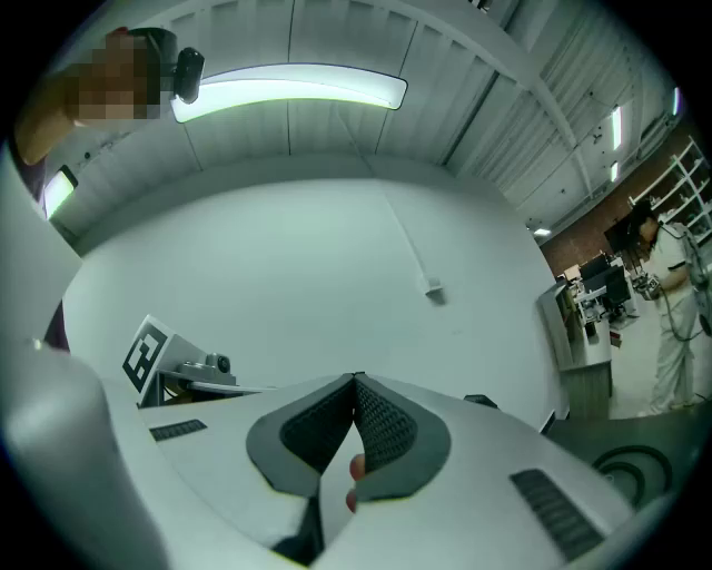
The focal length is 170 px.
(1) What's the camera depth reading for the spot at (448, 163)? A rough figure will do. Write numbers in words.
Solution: One thousand three hundred sixty-eight millimetres
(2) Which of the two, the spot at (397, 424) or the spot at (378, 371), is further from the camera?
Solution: The spot at (378, 371)
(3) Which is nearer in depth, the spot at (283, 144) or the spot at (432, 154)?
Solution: The spot at (283, 144)
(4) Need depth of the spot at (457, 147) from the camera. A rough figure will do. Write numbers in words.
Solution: One thousand two hundred eight millimetres
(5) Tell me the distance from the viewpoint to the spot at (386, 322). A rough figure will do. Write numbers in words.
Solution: Six hundred eighty-three millimetres
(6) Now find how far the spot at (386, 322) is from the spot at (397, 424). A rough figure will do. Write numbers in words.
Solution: Six hundred thirty-five millimetres
